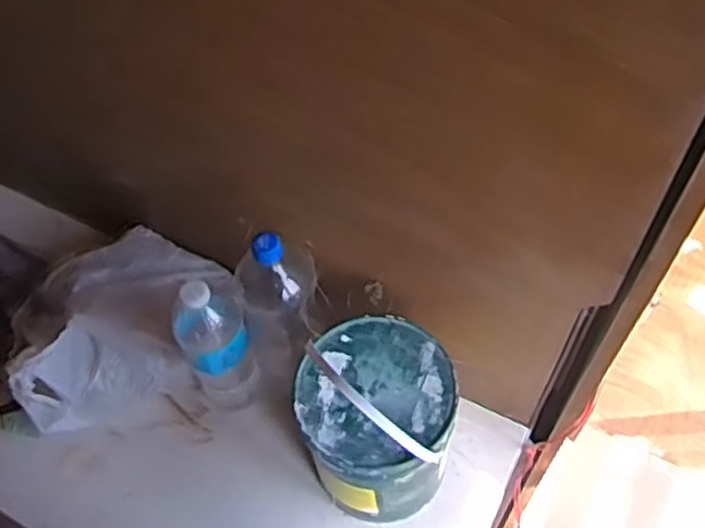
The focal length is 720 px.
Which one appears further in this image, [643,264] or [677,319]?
[677,319]

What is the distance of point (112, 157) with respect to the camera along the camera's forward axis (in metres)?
0.94

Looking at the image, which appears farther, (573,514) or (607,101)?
(573,514)

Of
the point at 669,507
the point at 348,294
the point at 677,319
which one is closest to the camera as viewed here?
the point at 348,294

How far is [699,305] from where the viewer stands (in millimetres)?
1174

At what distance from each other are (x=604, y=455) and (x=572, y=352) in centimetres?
102.2

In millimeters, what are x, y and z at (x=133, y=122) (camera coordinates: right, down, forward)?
(-263, -170, 868)

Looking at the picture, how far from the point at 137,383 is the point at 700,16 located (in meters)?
0.76

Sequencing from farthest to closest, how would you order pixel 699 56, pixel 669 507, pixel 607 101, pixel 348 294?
pixel 669 507, pixel 348 294, pixel 607 101, pixel 699 56

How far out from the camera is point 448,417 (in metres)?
0.72

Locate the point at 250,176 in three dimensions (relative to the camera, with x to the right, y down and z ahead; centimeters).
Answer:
(-11.8, -10.0, 83.1)

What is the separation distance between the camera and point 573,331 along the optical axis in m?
0.71

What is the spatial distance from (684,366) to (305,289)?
85.0 centimetres

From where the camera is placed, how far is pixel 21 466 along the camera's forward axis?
907 millimetres

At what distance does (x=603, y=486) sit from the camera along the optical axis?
1613mm

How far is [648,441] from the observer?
1620mm

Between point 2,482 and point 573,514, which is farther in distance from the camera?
point 573,514

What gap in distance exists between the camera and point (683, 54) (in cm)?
43.2

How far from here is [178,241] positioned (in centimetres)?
97.9

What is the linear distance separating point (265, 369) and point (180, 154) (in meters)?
0.29

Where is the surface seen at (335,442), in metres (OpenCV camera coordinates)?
(-0.017, 0.177, 0.715)

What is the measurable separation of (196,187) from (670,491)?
1282 mm

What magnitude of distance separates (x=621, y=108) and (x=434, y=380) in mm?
360
